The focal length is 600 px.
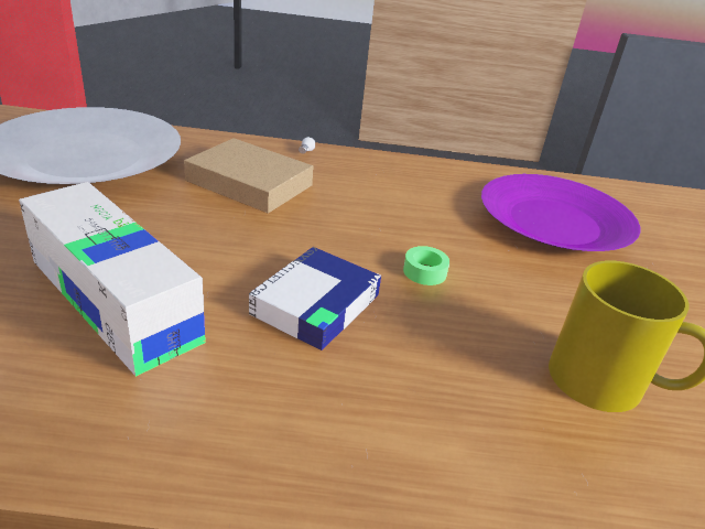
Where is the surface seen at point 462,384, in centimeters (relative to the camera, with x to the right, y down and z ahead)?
(9.7, 10.5, 52.6)

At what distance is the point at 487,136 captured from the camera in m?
2.757

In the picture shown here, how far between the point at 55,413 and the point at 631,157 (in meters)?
2.441

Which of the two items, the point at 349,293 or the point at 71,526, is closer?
the point at 71,526

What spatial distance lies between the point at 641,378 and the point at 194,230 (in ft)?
1.586

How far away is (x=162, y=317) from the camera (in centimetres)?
48.5

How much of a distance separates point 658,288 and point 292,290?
327 mm

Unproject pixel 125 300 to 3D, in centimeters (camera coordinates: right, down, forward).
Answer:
(-17.6, 2.8, 46.1)

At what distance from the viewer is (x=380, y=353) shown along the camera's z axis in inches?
21.59

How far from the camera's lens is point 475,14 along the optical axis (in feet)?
8.109

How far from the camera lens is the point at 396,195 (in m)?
0.812

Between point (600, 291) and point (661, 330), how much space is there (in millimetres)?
84

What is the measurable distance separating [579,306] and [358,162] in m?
0.469

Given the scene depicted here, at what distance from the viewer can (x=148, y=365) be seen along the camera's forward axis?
1.635ft

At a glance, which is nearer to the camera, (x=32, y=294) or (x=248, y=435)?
(x=248, y=435)

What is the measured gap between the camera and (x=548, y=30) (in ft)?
8.154

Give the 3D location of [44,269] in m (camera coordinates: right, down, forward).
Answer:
(-0.304, 0.005, 0.588)

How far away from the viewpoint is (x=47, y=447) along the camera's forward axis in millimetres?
430

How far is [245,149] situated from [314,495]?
0.522 metres

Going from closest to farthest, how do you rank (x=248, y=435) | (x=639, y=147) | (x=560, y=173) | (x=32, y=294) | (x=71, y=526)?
(x=71, y=526)
(x=248, y=435)
(x=32, y=294)
(x=560, y=173)
(x=639, y=147)

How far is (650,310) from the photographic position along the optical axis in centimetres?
52.9

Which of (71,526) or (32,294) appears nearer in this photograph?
(71,526)

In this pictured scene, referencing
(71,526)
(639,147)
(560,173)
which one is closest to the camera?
(71,526)
